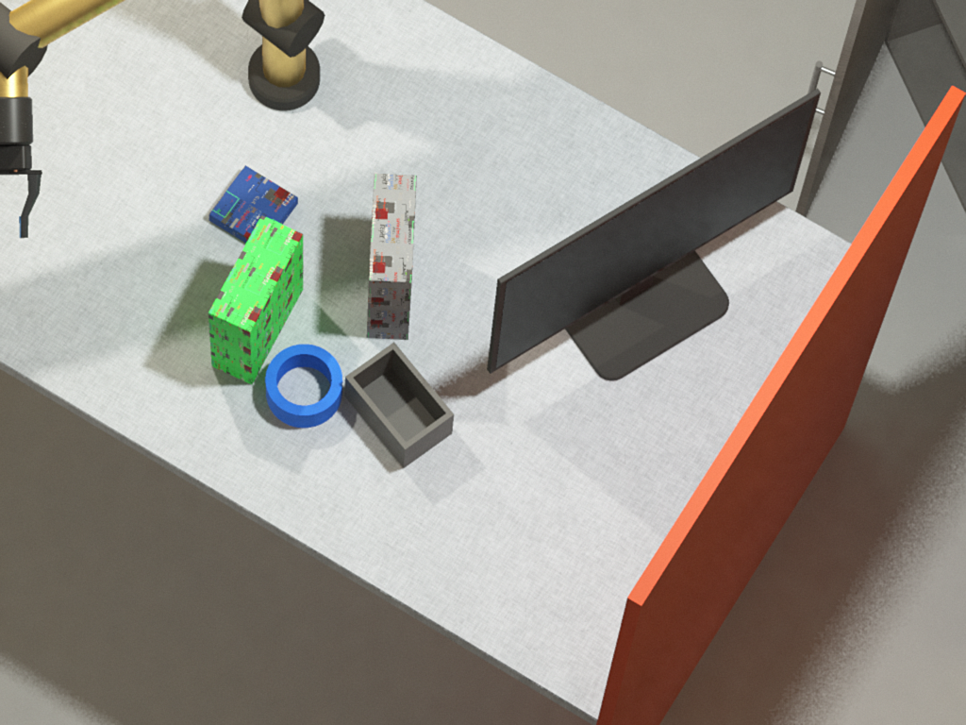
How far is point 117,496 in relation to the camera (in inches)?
231.92

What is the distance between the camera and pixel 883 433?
235.56 inches

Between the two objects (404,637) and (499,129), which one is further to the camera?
(404,637)

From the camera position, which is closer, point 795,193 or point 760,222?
point 760,222

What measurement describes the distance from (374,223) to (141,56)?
52.3 cm

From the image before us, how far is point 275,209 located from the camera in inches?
210.88

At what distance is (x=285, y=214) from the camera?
5.355 metres

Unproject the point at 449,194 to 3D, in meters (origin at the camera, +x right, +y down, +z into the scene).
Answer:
(-0.047, -0.237, 5.402)

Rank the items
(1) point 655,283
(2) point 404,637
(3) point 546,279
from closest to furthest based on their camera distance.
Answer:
(3) point 546,279 → (1) point 655,283 → (2) point 404,637

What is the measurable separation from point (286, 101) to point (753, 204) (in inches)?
26.85

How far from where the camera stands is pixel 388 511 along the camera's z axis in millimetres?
5220

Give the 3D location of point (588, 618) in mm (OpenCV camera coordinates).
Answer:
(143, 347, 5175)

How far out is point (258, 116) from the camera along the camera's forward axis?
543.5cm

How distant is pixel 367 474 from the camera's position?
5.239 m

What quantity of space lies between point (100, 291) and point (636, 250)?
0.763 m

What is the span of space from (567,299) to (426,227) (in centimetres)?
32.2

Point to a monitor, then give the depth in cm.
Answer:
[649,256], 519.9 cm

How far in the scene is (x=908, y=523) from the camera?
5929mm
